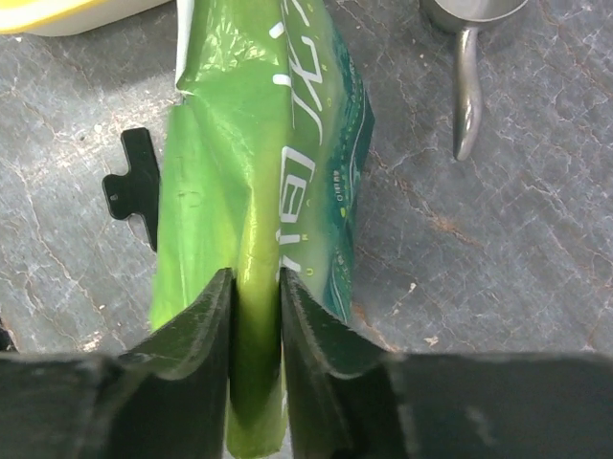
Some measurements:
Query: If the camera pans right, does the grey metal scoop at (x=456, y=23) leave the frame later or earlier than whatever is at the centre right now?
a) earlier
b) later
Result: b
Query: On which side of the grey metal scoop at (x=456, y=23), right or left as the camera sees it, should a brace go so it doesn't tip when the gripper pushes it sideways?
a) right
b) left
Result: a
